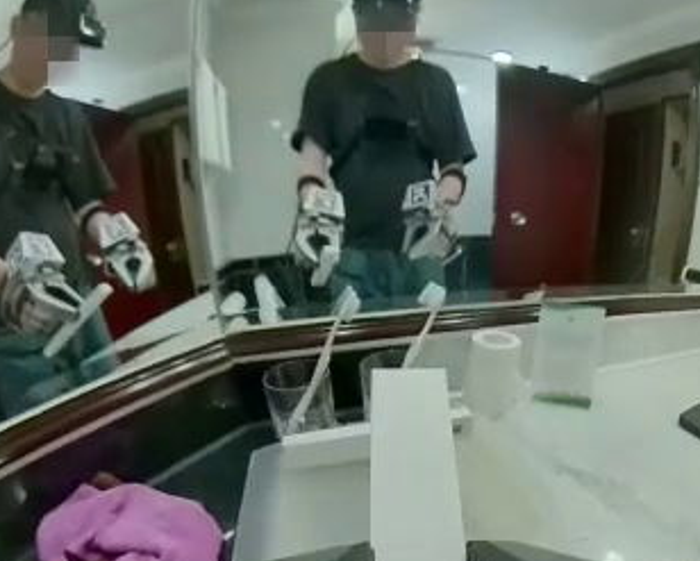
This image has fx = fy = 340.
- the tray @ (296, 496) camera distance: 0.25m
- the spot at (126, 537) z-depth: 0.22m
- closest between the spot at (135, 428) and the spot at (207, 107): the spot at (135, 428)
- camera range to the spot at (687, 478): 0.22m
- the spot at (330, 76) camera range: 1.02m
